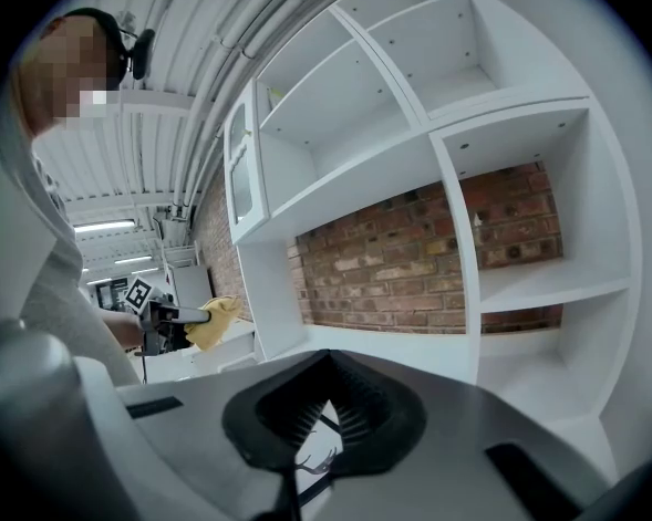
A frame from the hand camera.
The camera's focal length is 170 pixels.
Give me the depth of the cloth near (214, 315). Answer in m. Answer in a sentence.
In camera coordinates, the cloth near (214, 315) has a depth of 0.307 m.
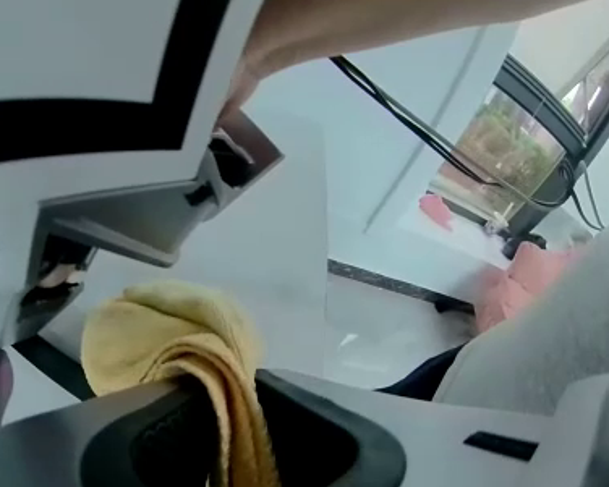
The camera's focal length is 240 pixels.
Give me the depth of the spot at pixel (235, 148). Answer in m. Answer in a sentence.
In camera coordinates, the spot at pixel (235, 148) has a depth of 0.129 m.
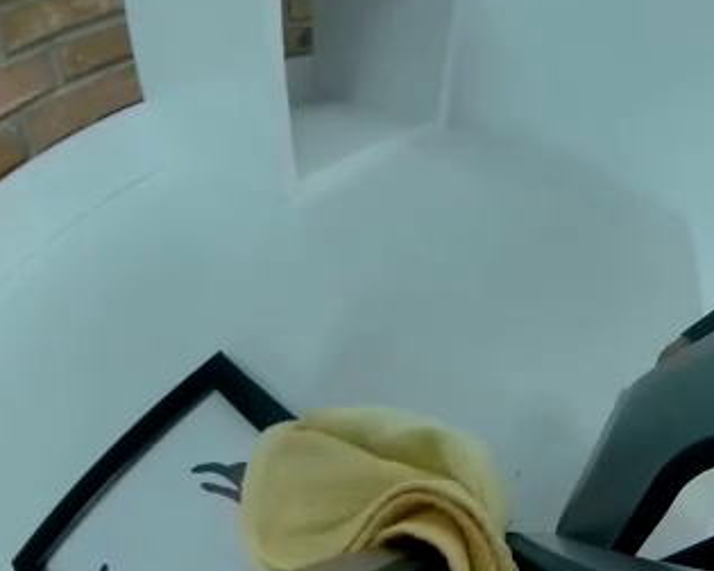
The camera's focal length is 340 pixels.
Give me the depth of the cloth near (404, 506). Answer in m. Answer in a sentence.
In camera coordinates, the cloth near (404, 506) has a depth of 0.082 m.
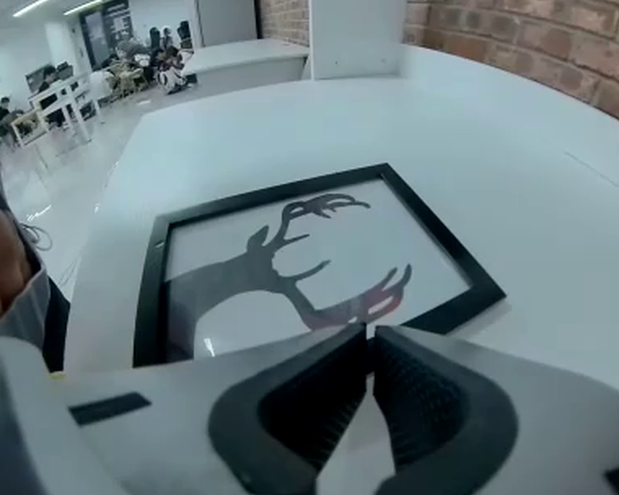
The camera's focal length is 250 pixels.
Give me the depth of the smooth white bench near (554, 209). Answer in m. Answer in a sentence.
In camera coordinates, the smooth white bench near (554, 209) has a depth of 0.160 m.
